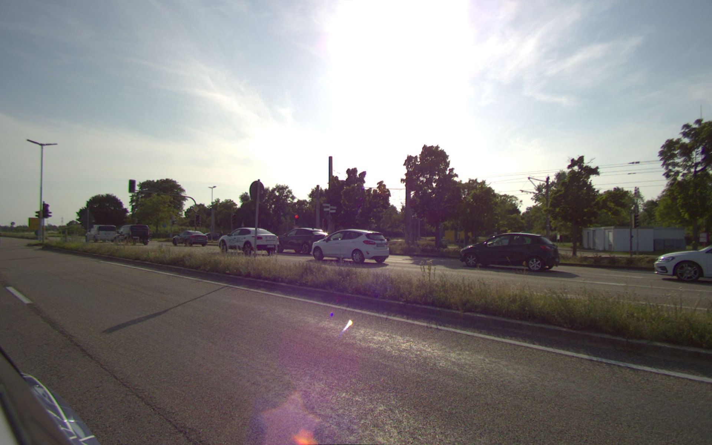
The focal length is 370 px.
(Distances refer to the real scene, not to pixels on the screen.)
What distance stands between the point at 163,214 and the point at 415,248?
202 feet

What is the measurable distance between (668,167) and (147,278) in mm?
21739

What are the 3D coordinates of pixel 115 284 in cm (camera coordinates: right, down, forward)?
(-581, 153, 915)

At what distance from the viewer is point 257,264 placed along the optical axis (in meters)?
9.98

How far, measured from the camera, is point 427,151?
30023 millimetres

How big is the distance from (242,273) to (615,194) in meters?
23.3

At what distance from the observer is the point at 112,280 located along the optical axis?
9.83 metres

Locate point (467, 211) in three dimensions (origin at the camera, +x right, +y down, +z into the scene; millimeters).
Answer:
(7668, -622, 24224)

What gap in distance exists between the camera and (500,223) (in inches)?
922

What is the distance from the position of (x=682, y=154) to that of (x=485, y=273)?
42.5ft

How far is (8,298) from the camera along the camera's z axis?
765 centimetres

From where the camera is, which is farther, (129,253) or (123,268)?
(129,253)

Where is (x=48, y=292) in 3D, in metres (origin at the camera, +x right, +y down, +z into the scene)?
(-6.85, 1.56, 8.38)

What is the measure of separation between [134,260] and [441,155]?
22909 millimetres

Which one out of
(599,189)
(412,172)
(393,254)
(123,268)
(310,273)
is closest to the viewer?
(310,273)

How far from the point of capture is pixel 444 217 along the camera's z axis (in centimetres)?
3026

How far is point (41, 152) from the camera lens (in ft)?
102

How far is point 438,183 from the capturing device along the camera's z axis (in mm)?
29155

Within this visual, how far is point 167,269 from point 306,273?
19.9 ft

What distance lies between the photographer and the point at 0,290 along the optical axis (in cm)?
868

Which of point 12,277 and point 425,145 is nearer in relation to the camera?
point 12,277

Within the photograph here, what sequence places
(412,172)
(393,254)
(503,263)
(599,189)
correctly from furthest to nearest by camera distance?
(412,172)
(599,189)
(393,254)
(503,263)

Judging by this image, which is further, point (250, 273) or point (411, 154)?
point (411, 154)
